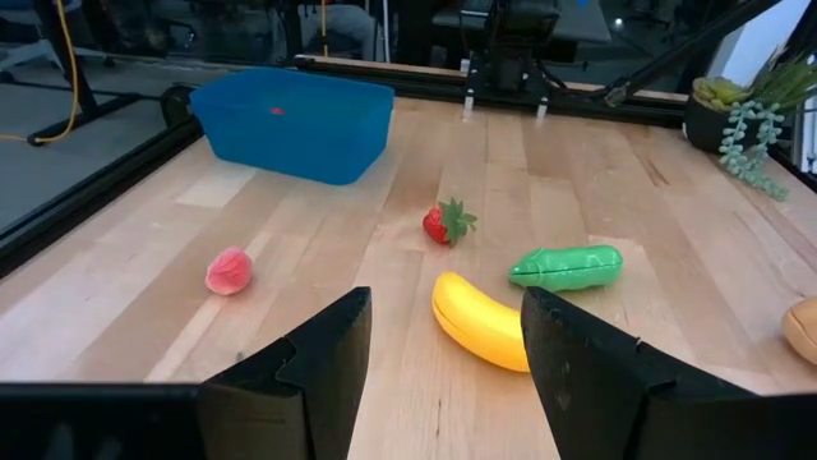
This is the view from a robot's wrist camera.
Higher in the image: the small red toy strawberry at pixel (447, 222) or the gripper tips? the small red toy strawberry at pixel (447, 222)
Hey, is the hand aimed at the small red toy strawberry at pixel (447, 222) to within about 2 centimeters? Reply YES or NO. NO
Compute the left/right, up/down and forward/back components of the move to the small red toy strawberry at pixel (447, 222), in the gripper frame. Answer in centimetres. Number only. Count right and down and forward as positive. +1.7, +5.0, +22.1
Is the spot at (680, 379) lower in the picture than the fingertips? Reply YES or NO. YES
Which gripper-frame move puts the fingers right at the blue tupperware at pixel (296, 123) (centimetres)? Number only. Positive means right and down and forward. -11.8, -2.1, +29.7
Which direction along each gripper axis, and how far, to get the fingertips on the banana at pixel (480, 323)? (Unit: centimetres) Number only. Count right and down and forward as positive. +3.0, +7.9, +11.7
